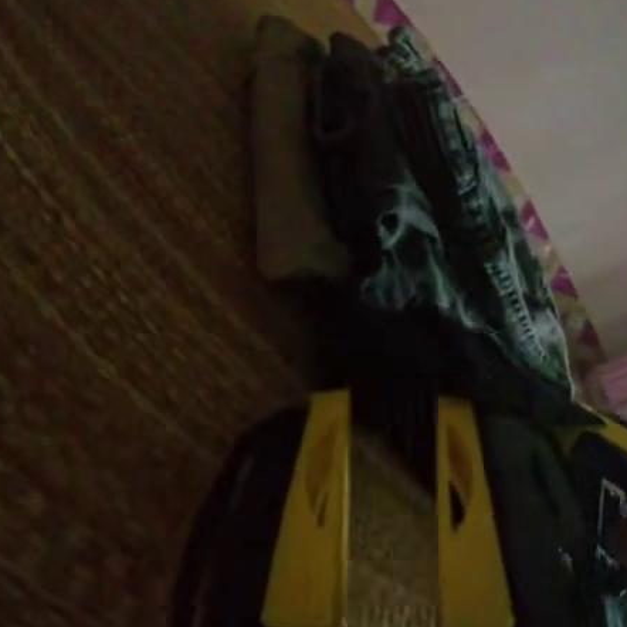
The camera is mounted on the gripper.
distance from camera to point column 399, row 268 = 299 mm
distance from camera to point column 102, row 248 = 199 mm
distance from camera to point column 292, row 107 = 332 mm
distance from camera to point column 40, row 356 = 150 mm
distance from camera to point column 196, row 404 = 194 mm
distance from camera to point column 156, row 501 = 153 mm
